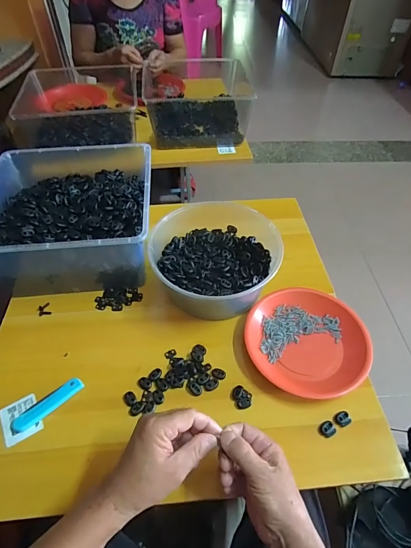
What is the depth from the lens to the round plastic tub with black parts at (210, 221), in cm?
60.8
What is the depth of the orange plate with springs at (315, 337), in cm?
54.1
